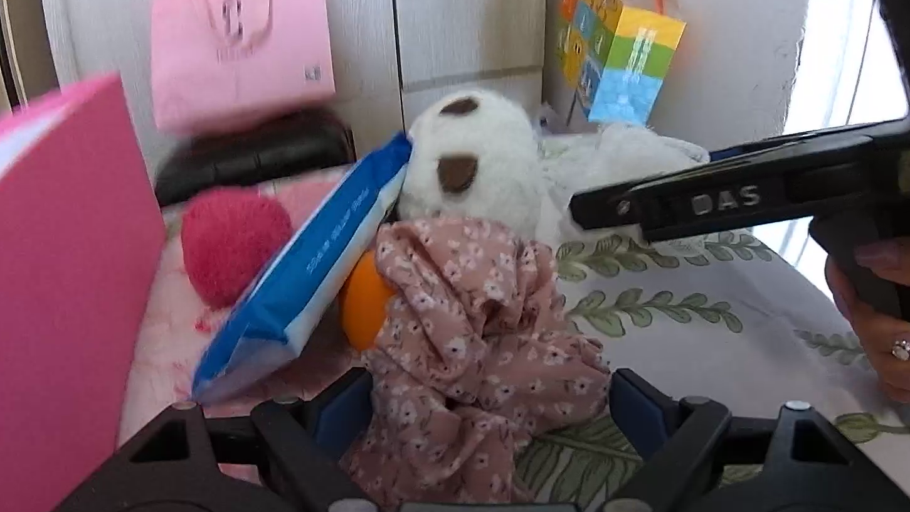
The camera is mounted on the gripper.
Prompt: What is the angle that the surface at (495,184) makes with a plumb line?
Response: about 40°

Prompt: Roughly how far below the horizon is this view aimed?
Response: about 37°

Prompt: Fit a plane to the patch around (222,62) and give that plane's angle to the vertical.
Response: about 25°

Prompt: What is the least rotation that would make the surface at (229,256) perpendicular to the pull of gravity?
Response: about 47°

